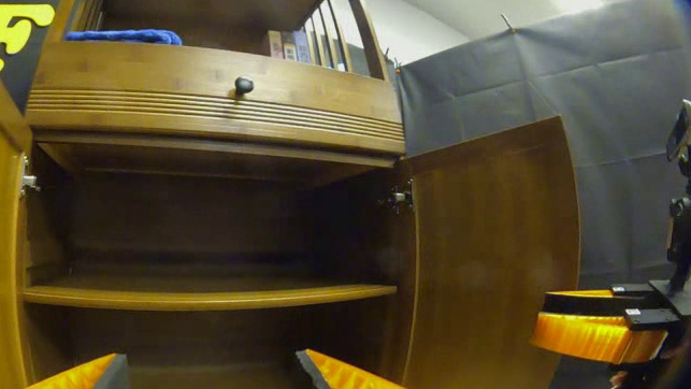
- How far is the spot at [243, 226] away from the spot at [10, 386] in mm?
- 627 millimetres
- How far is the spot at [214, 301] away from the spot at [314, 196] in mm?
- 478 millimetres
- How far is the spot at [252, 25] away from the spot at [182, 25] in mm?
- 209 millimetres
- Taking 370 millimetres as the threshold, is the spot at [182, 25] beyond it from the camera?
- yes
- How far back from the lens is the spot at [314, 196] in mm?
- 827 millimetres
